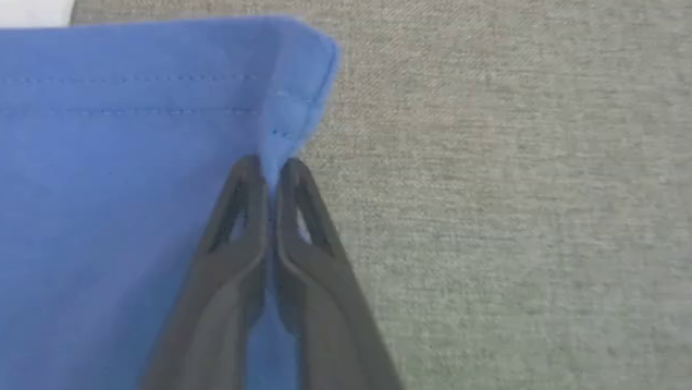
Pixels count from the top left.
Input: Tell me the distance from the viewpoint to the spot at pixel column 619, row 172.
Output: 13.3 centimeters.
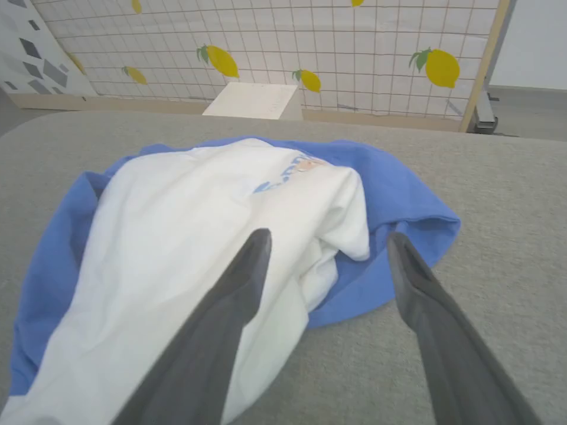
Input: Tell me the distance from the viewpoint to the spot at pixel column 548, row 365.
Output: 13.9 centimeters.
